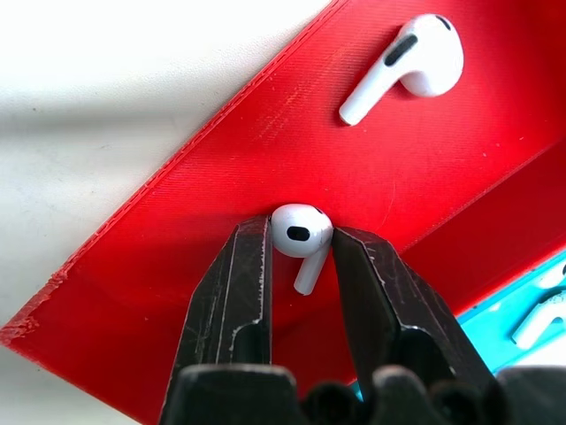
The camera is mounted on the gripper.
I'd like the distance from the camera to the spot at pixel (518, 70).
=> Around 8.8 cm
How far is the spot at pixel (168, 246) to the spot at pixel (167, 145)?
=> Around 2.9 cm
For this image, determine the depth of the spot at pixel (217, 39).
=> Around 8.4 cm
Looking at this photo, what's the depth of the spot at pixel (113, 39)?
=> Around 8.2 cm
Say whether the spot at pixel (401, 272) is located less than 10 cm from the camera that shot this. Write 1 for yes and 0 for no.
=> 1
